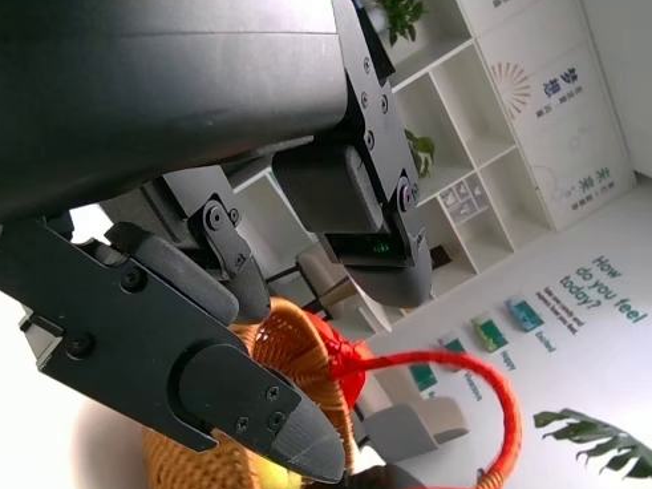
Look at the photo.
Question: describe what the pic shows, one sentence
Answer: A tilted view past a black robot gripper toward a wicker basket with a red-wrapped handle, with a white shelf unit holding plants and a white wall with lettering and small pictures behind.

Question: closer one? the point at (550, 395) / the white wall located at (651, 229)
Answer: the point at (550, 395)

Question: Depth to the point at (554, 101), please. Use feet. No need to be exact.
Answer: about 12ft

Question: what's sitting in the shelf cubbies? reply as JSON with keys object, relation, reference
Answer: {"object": "green plants", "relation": "in", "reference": "white shelf unit"}

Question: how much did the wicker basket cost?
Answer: Can't tell the basket's price from a photo.

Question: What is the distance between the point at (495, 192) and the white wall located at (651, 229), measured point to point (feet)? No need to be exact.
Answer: about 4ft

